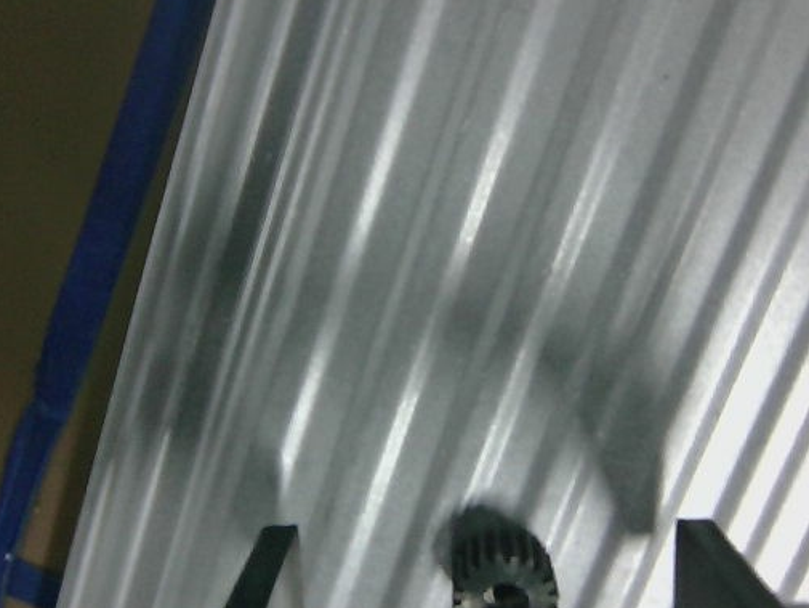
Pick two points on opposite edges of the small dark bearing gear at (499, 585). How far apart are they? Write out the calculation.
Physical size ~ 2.0 cm
Edges: (454, 588), (555, 583)
Size in pixels = sqrt((555 - 454)**2 + (588 - 583)**2) = 101 px
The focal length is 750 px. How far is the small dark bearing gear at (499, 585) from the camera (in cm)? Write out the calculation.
Depth = focal length * physical size / size in pixels = 750 * 2.0 / 101 = 14.9 cm
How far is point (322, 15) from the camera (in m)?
0.137
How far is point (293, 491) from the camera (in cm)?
15.5
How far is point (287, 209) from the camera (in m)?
0.144
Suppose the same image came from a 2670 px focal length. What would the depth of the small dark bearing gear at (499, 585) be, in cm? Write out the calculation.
Depth = focal length * physical size / size in pixels = 2670 * 2.0 / 101 = 52.9 cm
